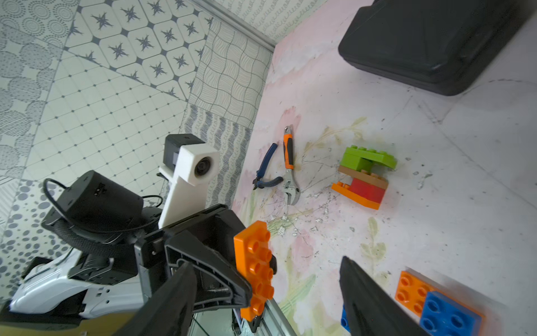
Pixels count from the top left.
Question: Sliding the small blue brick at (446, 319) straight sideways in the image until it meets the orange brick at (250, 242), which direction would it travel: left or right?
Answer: left

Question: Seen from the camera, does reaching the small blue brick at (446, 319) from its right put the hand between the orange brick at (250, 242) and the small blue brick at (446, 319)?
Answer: no

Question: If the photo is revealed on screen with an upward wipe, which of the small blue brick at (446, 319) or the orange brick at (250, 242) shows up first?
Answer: the small blue brick

